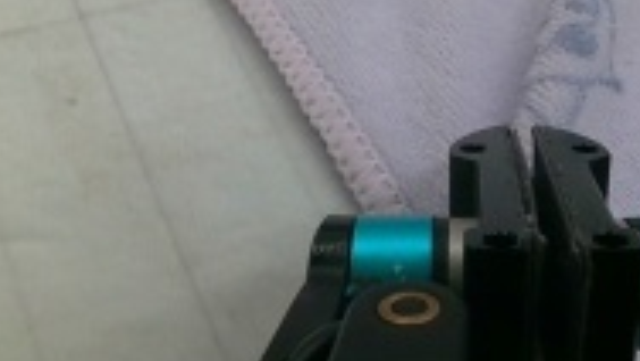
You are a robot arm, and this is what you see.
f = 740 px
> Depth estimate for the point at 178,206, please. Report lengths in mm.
111 millimeters
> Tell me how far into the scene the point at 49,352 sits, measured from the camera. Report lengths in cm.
10.0 centimeters
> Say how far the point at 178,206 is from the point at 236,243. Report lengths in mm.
10 millimeters
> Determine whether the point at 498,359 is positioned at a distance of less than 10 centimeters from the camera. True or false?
True
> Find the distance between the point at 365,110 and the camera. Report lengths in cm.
10.7 centimeters
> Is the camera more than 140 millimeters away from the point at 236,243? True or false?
False
